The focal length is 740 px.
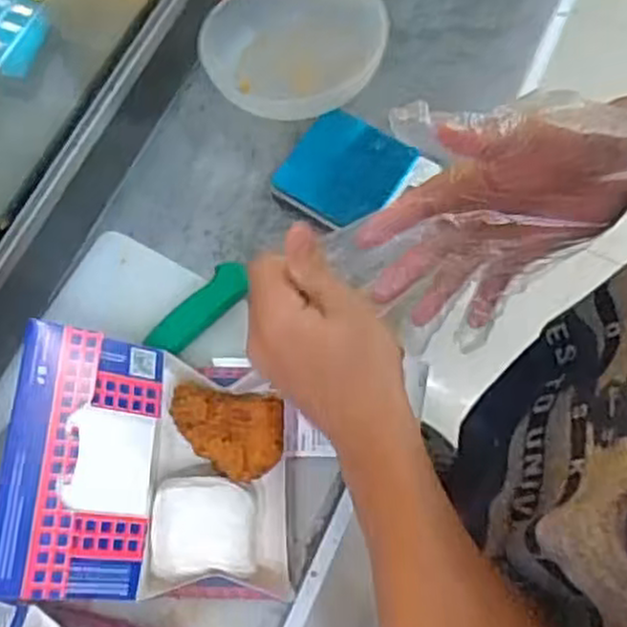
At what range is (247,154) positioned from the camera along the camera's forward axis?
68.4 centimetres

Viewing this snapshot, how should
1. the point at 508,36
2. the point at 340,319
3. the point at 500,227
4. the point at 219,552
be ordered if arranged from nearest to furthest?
the point at 340,319, the point at 500,227, the point at 219,552, the point at 508,36

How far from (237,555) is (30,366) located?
197mm

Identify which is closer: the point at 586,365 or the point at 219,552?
the point at 586,365

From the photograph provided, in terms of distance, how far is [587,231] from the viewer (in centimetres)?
47.0

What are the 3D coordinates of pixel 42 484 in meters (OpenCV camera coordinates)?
(-0.178, 0.108, 0.486)

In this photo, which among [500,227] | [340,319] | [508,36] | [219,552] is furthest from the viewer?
[508,36]

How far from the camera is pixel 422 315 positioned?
0.49 m

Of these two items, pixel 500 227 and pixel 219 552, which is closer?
pixel 500 227

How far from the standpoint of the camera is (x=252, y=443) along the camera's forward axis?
56.0 cm

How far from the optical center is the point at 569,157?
433mm

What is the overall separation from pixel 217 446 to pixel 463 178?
268 mm

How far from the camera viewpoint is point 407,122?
16.04 inches

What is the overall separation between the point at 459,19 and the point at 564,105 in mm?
367

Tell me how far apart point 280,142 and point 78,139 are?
0.20 metres

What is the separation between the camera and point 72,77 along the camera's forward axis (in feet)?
2.19

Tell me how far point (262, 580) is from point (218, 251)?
277 millimetres

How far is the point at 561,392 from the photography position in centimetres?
46.1

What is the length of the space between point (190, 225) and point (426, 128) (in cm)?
32.3

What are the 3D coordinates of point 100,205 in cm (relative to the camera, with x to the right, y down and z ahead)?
(-20.0, -10.3, 67.3)

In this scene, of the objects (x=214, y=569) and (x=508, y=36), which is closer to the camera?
(x=214, y=569)

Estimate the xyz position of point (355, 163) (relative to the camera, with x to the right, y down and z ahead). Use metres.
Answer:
(0.036, -0.141, 0.678)

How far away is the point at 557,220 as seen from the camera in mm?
461
